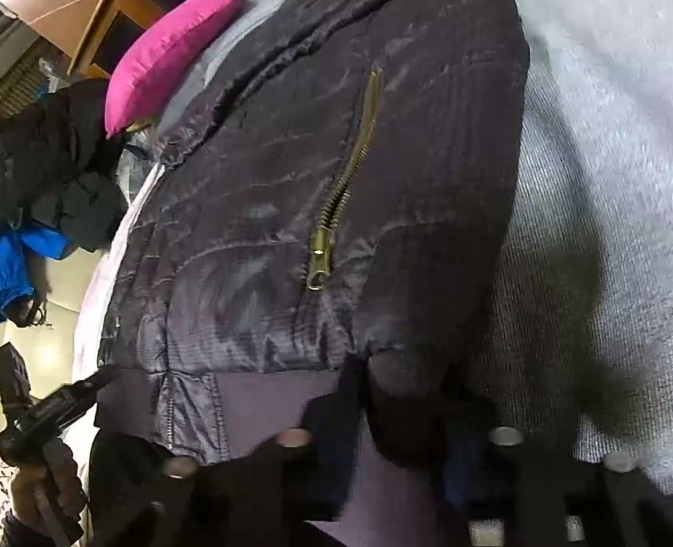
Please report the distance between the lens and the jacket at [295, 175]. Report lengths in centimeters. About 22.0cm
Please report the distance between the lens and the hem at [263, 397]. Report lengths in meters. About 0.178m
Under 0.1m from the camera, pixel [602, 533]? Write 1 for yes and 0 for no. 1
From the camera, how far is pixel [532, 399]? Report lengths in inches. About 4.2in
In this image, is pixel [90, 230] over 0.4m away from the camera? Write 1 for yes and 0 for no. 1
